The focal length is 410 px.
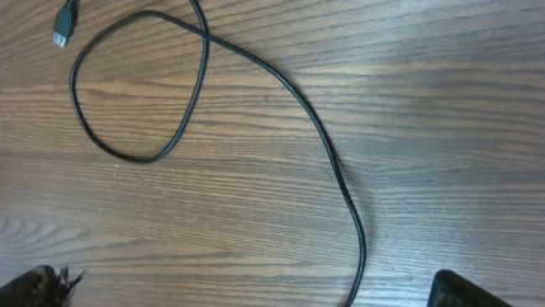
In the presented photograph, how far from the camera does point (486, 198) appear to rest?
289 millimetres

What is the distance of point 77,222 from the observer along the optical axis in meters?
0.456

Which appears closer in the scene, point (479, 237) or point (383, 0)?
point (383, 0)

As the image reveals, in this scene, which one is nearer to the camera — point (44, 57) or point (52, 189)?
point (44, 57)

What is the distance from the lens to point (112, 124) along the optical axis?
395 mm

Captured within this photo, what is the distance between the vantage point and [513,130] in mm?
270

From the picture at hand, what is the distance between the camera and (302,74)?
31.0 cm

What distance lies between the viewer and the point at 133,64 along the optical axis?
1.195 ft

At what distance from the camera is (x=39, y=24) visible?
0.392m

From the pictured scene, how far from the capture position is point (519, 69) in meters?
0.259

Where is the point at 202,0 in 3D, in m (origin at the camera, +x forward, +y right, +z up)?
(0.322, -0.057, 0.122)

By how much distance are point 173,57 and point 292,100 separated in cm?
11.2

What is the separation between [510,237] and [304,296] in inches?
6.72

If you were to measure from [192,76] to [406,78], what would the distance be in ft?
0.564

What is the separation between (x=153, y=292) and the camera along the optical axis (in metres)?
0.443

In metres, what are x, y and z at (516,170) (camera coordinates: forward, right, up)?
(0.277, 0.160, -0.011)

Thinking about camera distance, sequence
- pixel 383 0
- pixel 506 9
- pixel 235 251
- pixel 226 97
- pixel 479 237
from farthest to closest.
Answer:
pixel 235 251
pixel 226 97
pixel 479 237
pixel 383 0
pixel 506 9

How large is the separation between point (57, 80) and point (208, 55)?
18.1 centimetres

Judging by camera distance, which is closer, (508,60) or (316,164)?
(508,60)

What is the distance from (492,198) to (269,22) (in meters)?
0.201

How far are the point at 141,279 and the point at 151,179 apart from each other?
124 mm

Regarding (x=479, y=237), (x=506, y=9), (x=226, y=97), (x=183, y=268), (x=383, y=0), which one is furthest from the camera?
(x=183, y=268)

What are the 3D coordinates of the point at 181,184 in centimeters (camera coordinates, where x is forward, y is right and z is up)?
(38.4, -8.6, -2.9)
